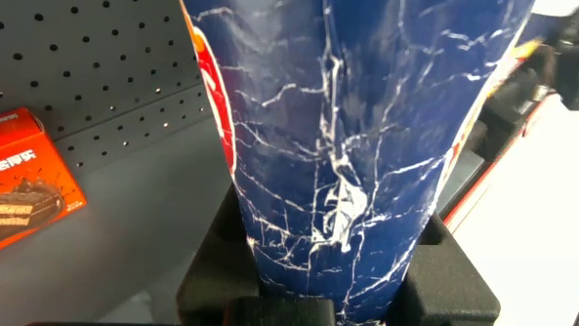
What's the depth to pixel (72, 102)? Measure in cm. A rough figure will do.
approximately 28 centimeters
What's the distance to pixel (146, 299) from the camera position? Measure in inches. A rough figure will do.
approximately 10 inches
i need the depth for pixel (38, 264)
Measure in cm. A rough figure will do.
approximately 27 centimeters
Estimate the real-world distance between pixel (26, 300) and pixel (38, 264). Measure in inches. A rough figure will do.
approximately 1 inch
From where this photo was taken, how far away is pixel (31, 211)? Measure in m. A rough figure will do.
approximately 0.27 meters
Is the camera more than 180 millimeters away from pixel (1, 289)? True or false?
true
